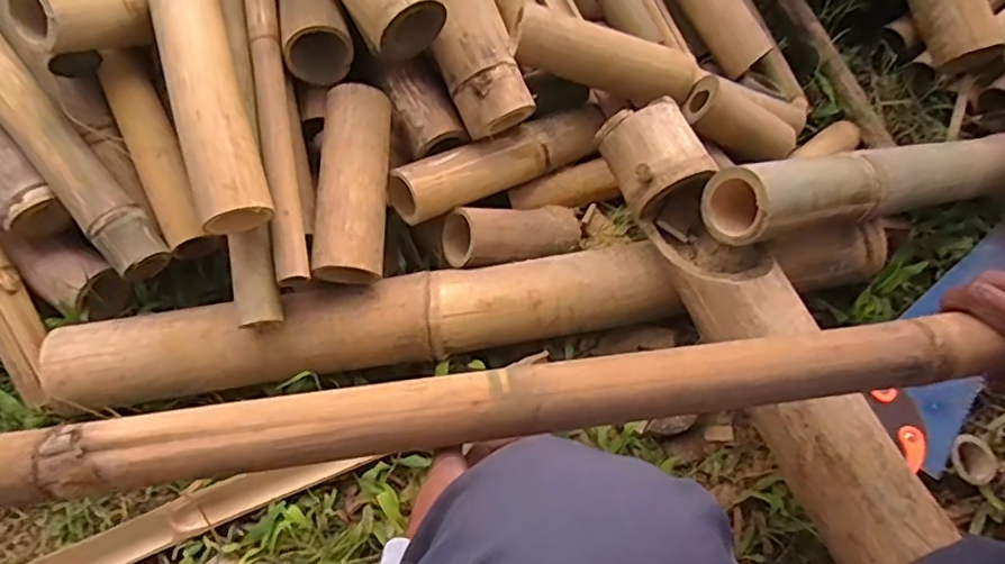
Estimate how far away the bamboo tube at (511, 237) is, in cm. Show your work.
Opposite edges: (441, 237), (581, 236)
Real size ≈ 15.4 cm
Apparent size = √((581 − 441)² + (237 − 236)²) = 140 px
Focal length ≈ 630 px
Depth = focal length × real size / apparent size = 630 × 15.4 / 140 = 69.3 cm
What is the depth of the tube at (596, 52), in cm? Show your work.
Opposite edges: (511, 11), (703, 75)
Real size ≈ 22.4 cm
Apparent size = √((703 − 511)² + (75 − 11)²) = 202 px
Depth = focal length × real size / apparent size = 630 × 22.4 / 202 = 69.9 cm
